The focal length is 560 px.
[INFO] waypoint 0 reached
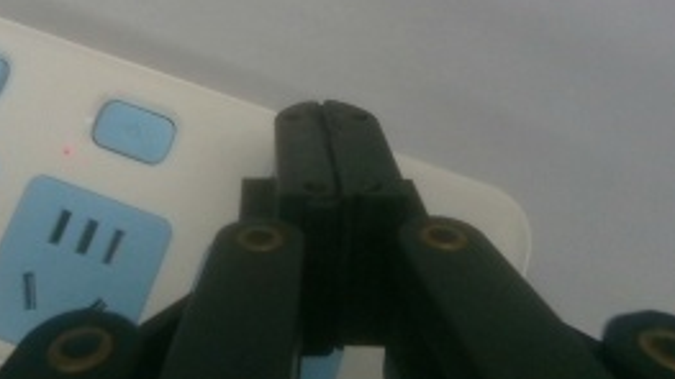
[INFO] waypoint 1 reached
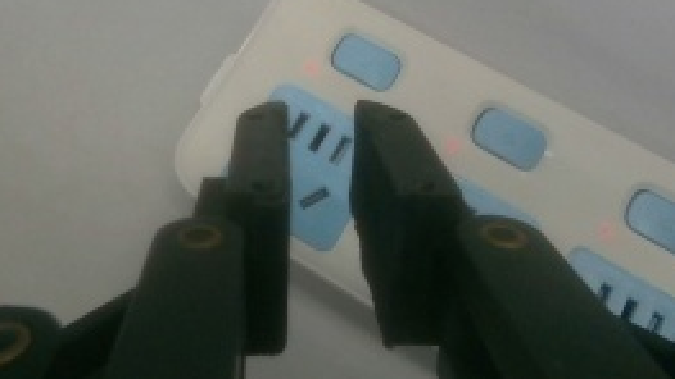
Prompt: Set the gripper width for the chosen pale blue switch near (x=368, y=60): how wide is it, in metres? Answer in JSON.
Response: {"estimate_m": 0.012}

